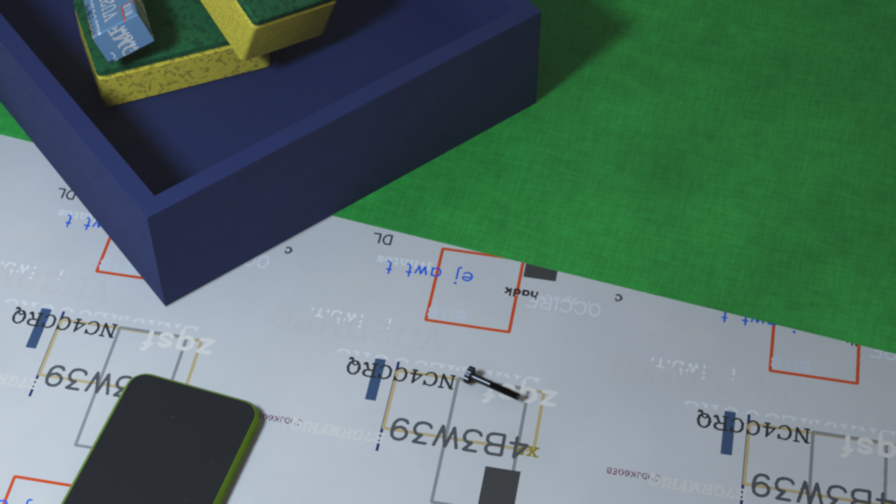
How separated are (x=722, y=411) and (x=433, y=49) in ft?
1.009

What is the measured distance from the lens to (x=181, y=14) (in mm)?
1046

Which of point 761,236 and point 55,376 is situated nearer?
point 55,376

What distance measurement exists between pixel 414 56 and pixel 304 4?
9.3cm

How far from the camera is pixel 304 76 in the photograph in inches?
41.68

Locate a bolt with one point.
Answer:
[488, 383]

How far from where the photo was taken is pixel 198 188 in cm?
90.5

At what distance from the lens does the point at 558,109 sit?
104.5 centimetres

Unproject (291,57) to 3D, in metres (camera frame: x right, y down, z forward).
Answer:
(-0.097, -0.120, 1.069)

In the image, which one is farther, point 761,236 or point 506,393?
point 761,236

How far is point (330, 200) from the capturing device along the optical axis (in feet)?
3.223

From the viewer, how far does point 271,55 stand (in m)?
1.070

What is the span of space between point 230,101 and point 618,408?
31.1cm

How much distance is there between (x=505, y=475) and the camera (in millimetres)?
883

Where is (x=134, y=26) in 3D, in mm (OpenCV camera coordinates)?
(-179, -129, 989)

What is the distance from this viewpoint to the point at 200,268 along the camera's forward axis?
37.32 inches

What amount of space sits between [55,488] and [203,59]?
28.9 cm

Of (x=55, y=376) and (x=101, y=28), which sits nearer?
(x=55, y=376)
